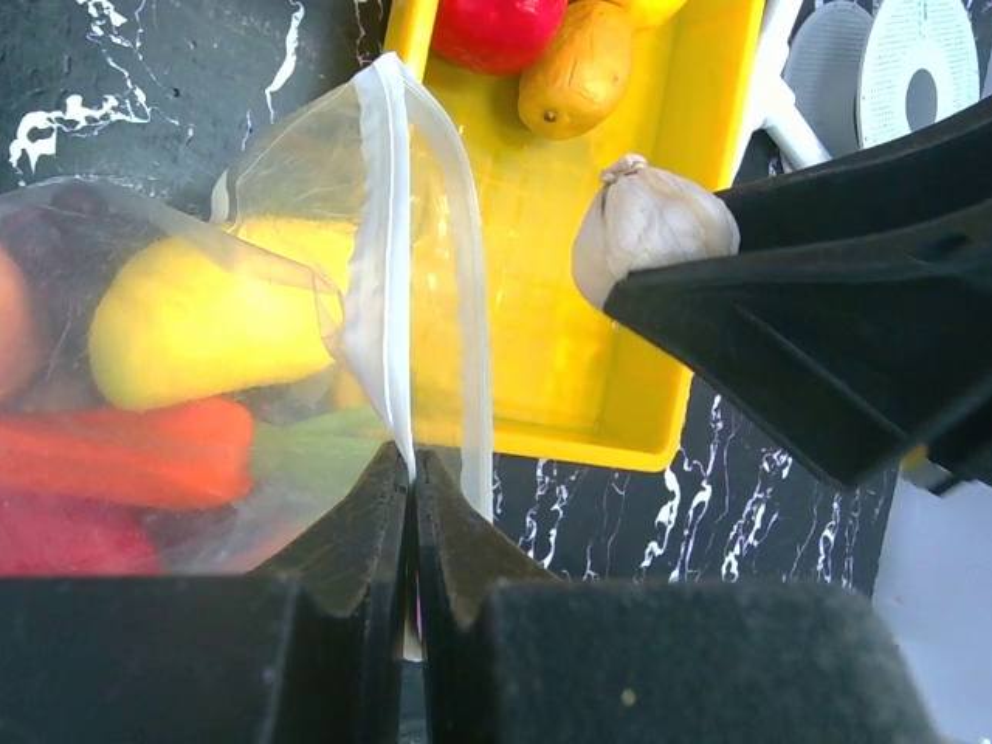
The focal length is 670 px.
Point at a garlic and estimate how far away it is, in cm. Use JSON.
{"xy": [651, 225], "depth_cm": 18.9}
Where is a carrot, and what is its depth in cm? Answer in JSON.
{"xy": [55, 451], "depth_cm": 24.6}
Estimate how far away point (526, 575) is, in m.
0.08
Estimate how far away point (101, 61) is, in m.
0.30
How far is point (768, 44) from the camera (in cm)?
50.0
